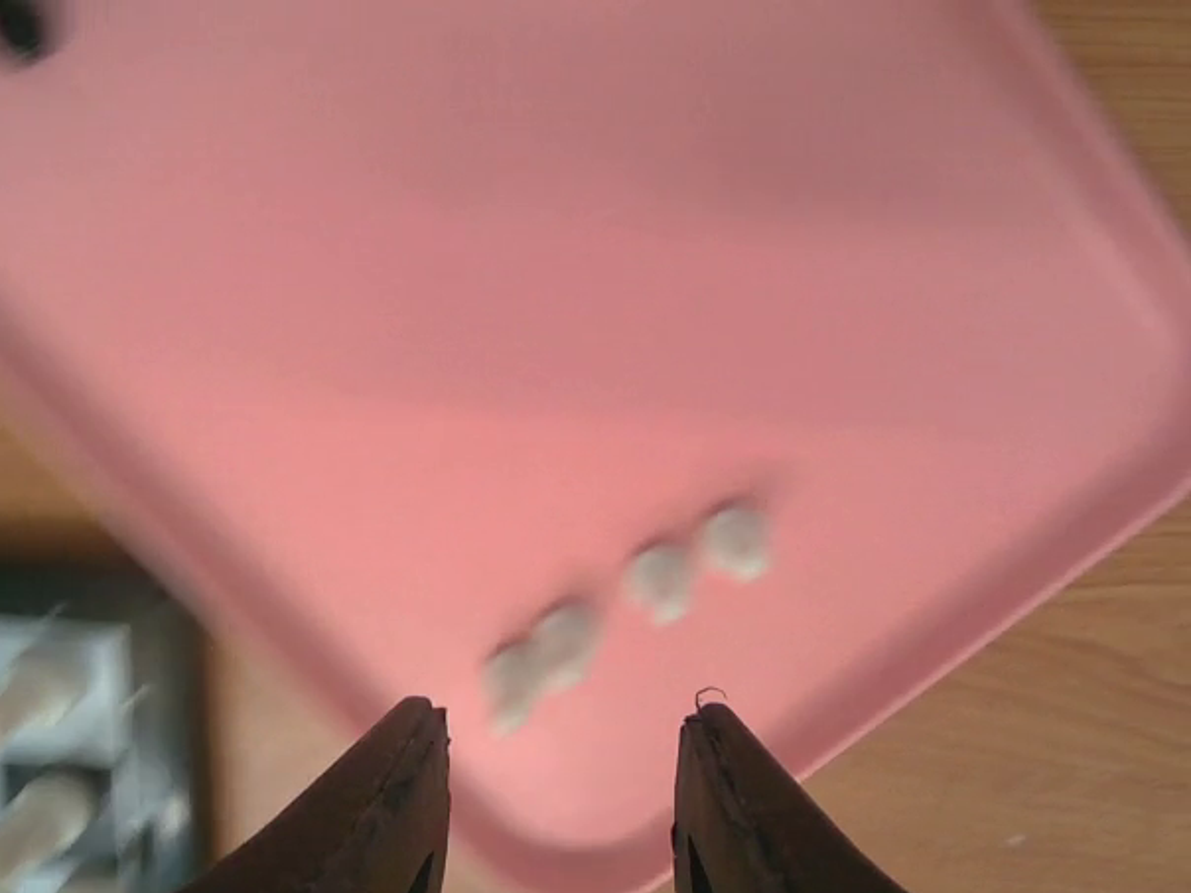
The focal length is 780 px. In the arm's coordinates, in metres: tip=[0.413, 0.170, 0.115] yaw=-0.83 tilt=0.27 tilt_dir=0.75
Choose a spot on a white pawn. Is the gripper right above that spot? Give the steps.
White pawn: pixel (50, 813)
Where the gripper would land: (573, 540)
Gap right in the picture ≈ -0.129 m
Gap up in the picture ≈ -0.067 m
Picture right, in the arm's axes = (cos(yaw), sin(yaw)) = (cos(-0.83), sin(-0.83)) = (0.675, -0.738)
Picture up, in the arm's axes = (-sin(yaw), cos(yaw)) = (0.738, 0.675)
Move = gap right * picture right + gap up * picture up = -0.129 * (0.675, -0.738) + (-0.067) * (0.738, 0.675) = (-0.137, 0.050) m
New position = tip + move = (0.413, 0.170) + (-0.137, 0.050) = (0.276, 0.220) m
Distance to move = sqrt((-0.137)^2 + 0.050^2) = 0.146 m
Lined up (within 0.02 m)? 0.146 >= 0.02, so no
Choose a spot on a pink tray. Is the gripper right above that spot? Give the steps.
Pink tray: pixel (405, 306)
Where the gripper would land: (573, 540)
Gap right in the picture ≈ -0.039 m
Gap up in the picture ≈ 0.056 m
Picture right, in the arm's axes = (cos(yaw), sin(yaw)) = (cos(-0.83), sin(-0.83)) = (0.675, -0.738)
Picture up, in the arm's axes = (-sin(yaw), cos(yaw)) = (0.738, 0.675)
Move = gap right * picture right + gap up * picture up = -0.039 * (0.675, -0.738) + 0.056 * (0.738, 0.675) = (0.015, 0.067) m
New position = tip + move = (0.413, 0.170) + (0.015, 0.067) = (0.428, 0.237) m
Distance to move = sqrt(0.015^2 + 0.067^2) = 0.069 m
Lined up (within 0.02 m)? 0.069 >= 0.02, so no
